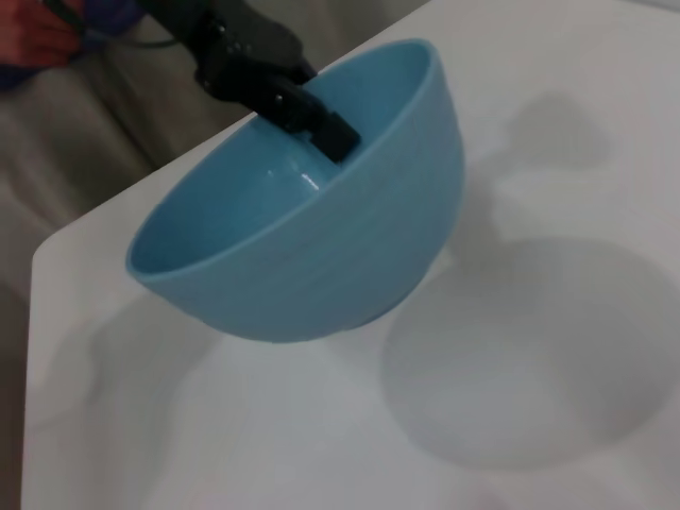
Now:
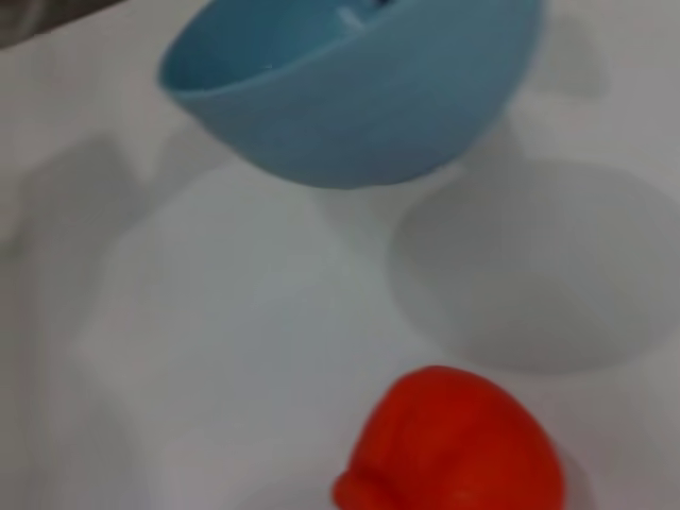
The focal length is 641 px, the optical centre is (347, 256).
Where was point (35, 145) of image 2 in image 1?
[119, 289]
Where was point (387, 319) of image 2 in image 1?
[475, 430]
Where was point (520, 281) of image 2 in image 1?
[622, 369]
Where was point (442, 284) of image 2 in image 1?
[532, 382]
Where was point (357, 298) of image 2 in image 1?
[439, 408]
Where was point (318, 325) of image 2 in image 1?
[399, 445]
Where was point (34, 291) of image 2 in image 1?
[118, 437]
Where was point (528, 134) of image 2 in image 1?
[604, 203]
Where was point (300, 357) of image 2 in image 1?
[383, 485]
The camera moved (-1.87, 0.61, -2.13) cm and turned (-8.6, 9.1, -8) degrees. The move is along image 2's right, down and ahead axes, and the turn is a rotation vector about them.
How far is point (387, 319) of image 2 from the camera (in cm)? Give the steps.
In image 1: (475, 430)
Lens distortion: small
Corrected for the turn = (475, 430) rotated by (8.6, -9.1, 8) degrees = (352, 337)
Shift in x = 352 - 387 = -35 px
Pixels from centre = 352 - 347 = 5 px
Depth = (focal length * move right - pixels from centre * move ahead) / shift = (641 * (-1.87) - 5 * (-2.13)) / (-35) = (-1198.67 - (-10.65)) / (-35) = -1188.02 / (-35) = 33.9 cm
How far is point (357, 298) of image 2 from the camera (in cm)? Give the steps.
In image 1: (439, 408)
Lens distortion: small
Corrected for the turn = (439, 408) rotated by (8.6, -9.1, 8) degrees = (321, 312)
Shift in x = 321 - 357 = -36 px
Pixels from centre = 321 - 347 = -26 px
Depth = (focal length * move right - pixels from centre * move ahead) / shift = (641 * (-1.87) - (-26) * (-2.13)) / (-36) = (-1198.67 - 55.38) / (-36) = -1254.05 / (-36) = 34.8 cm
